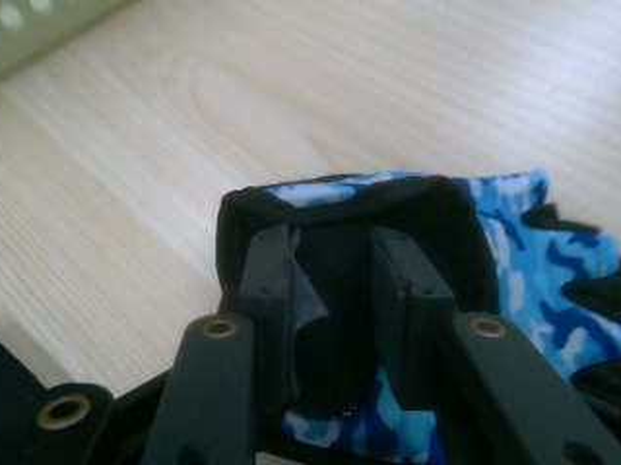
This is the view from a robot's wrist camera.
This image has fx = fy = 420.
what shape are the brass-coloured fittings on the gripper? round, like little rings
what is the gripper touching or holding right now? its jaws are right at the black cuff part of a blue camo glove, though it's hard to tell if they've closed on it.
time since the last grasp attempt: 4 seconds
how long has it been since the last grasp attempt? 4 seconds
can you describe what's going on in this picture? a dark robot gripper is reaching down over a blue camo glove with black trim, which is lying on a pale wood-grain surface. part of a light green object with holes in it shows in the top left corner.
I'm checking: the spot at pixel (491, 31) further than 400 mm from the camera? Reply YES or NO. NO
